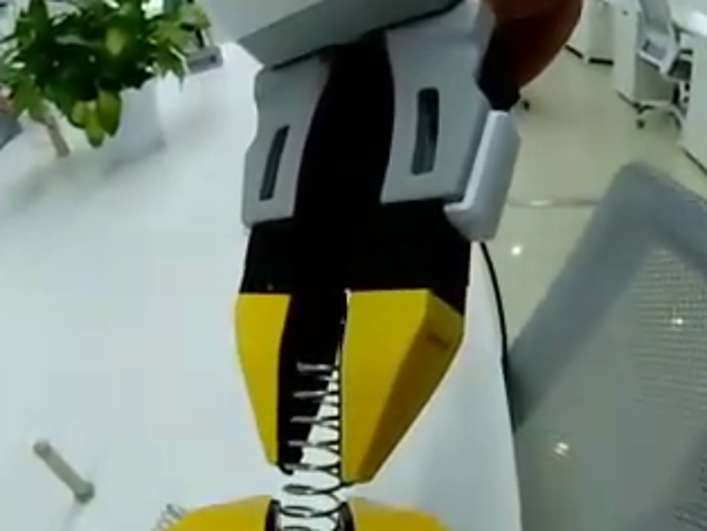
- Which of pixel (525, 183) or the green plant at (84, 57) is the shorter distance from the camera?
= green plant at (84, 57)
- Depth reading at pixel (95, 203) in meters?
= 0.614
- What's the camera's distance to pixel (694, 41) in meters?
= 2.030
- Compute the depth of pixel (104, 16) in camera coordinates. (Unit: meters)
= 0.568
- For this image, determine the depth of pixel (25, 462). (Unit: meters)
= 0.271
- Give me the depth of pixel (284, 192). (Unit: meters)
= 0.136
- what is distance between the green plant at (84, 57) and pixel (95, 203)
(Unit: meters)
= 0.227
- camera to pixel (516, 379) distance pls
(Unit: meters)
= 0.311
